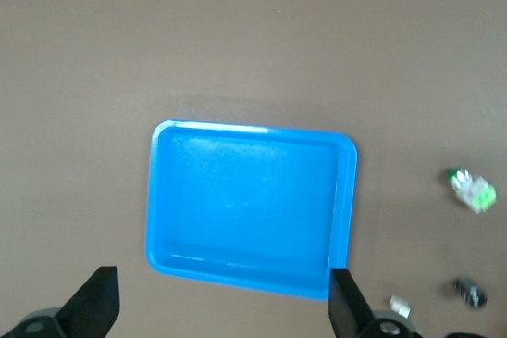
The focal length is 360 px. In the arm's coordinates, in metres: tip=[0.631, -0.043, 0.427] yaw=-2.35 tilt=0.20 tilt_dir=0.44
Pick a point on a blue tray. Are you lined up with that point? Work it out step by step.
Blue tray: at (250, 202)
Going straight down, the gripper lands at: (290, 185)
Offset right in the picture ~ -0.068 m
Offset up in the picture ~ -0.028 m
Picture right, in the arm's axes = (cos(yaw), sin(yaw)) = (cos(-2.35), sin(-2.35)) = (-0.703, -0.711)
Picture up, in the arm's axes = (-sin(yaw), cos(yaw)) = (0.711, -0.703)
Move = offset right * picture right + offset up * picture up = -0.068 * (-0.703, -0.711) + (-0.028) * (0.711, -0.703) = (0.028, 0.068) m
Goal = tip + move = (0.631, -0.043) + (0.028, 0.068) = (0.659, 0.025) m
Length of the move = sqrt(0.028**2 + 0.068**2) = 0.074 m
Lined up (within 0.02 m)? 0.074 >= 0.02, so no
